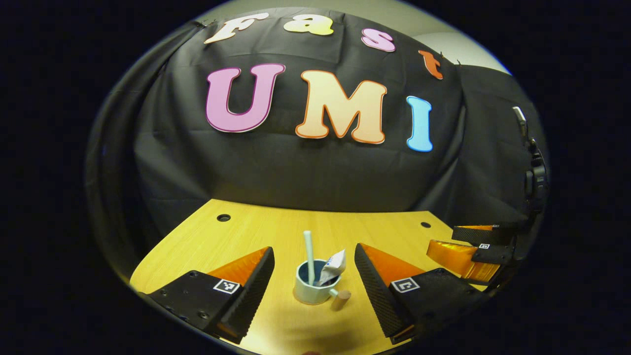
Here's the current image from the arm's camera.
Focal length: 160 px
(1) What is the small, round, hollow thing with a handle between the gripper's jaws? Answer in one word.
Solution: Mug
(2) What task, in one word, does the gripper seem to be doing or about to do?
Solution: Grasping
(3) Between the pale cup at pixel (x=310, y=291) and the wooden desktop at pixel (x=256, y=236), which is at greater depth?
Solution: wooden desktop
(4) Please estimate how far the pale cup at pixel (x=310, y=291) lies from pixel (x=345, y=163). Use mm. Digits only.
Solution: 498
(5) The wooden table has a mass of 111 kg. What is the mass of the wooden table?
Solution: 111 kg
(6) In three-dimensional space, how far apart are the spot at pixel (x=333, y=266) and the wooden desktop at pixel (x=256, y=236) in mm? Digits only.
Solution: 320
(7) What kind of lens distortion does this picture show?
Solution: Wide-angle fisheye distortion
